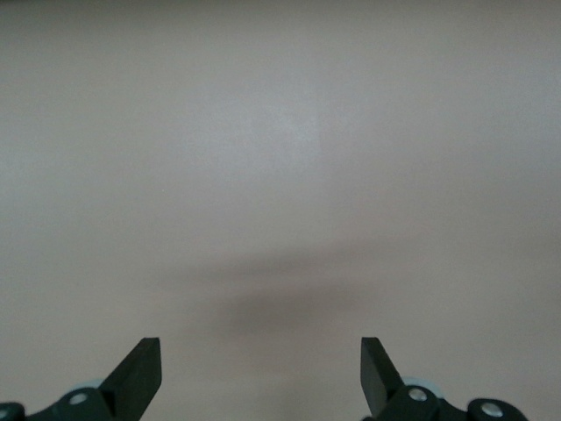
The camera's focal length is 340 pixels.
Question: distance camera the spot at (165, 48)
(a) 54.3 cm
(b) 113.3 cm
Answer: a

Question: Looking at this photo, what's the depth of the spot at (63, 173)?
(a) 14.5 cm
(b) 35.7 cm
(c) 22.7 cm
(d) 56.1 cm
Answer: d

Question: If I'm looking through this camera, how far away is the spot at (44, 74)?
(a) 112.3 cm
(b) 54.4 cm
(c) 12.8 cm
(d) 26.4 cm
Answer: b

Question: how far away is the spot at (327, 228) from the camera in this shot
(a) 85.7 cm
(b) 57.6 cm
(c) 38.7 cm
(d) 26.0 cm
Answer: b

